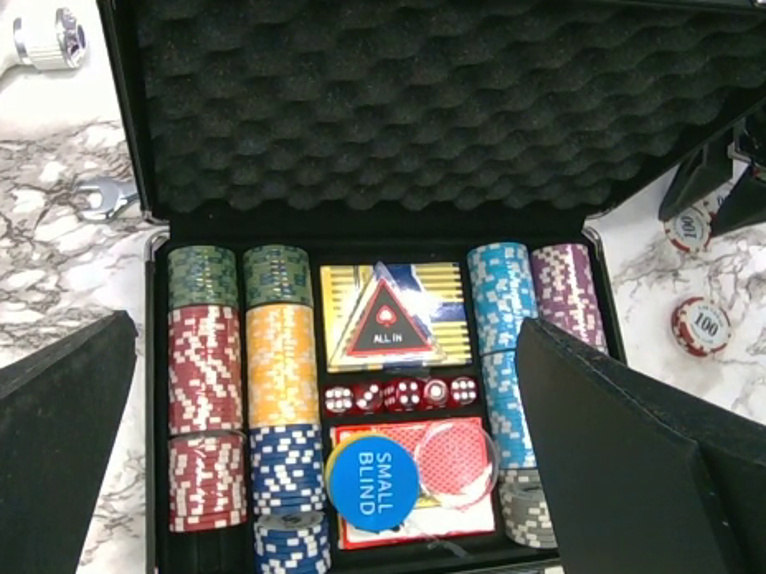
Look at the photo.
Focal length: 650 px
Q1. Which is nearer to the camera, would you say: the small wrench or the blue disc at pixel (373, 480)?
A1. blue disc

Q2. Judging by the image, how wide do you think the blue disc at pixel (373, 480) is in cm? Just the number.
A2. 5.0

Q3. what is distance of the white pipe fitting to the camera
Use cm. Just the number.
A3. 40.5

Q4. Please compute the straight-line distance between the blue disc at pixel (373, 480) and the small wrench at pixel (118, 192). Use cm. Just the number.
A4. 23.9

